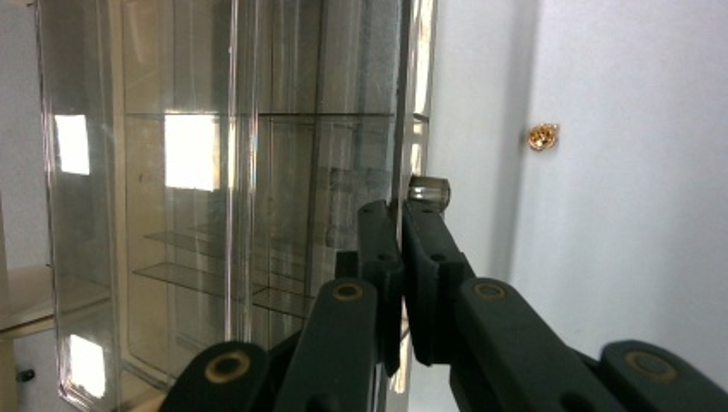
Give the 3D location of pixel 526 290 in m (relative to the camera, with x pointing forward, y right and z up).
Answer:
(0.185, 0.082, -0.043)

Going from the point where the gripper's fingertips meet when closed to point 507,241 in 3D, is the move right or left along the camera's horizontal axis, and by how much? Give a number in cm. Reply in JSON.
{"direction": "right", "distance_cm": 6.2}

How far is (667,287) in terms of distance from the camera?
0.521 feet

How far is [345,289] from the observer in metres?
0.073

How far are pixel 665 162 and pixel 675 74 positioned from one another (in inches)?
1.38

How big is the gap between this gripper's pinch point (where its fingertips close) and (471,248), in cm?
9.5

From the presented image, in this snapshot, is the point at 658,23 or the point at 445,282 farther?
the point at 658,23

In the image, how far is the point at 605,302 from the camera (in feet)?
0.556

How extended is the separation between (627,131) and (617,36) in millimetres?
40

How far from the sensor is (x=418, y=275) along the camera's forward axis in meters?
0.080

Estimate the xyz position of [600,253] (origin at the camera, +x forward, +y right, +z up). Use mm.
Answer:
(168, 108, -22)

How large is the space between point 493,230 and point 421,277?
12.2 centimetres

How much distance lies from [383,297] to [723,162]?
0.159 m

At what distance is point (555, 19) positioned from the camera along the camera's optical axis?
0.543 ft

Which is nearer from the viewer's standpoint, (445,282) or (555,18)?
(445,282)

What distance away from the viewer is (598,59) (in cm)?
16.0

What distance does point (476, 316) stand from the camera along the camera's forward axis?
62mm

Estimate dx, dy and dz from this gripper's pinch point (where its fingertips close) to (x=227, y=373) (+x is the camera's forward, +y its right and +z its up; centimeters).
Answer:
(-6.1, -3.0, -1.7)

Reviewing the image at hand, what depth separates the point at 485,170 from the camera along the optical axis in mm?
187

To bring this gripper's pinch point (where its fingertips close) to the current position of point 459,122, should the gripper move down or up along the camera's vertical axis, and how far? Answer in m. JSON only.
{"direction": "up", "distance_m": 0.049}

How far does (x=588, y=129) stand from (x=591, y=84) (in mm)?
19

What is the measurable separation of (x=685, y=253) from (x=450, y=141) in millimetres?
111

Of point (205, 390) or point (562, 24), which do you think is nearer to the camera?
point (205, 390)

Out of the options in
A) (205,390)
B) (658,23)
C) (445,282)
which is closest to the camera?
(205,390)

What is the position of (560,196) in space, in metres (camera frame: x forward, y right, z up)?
(0.172, 0.093, 0.004)

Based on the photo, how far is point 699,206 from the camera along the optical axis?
5.93 inches

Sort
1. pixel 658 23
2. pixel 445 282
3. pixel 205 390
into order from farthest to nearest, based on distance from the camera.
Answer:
pixel 658 23
pixel 445 282
pixel 205 390
